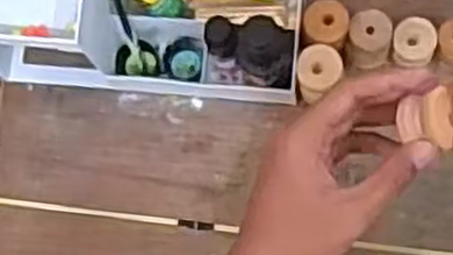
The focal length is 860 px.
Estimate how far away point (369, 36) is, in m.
0.617
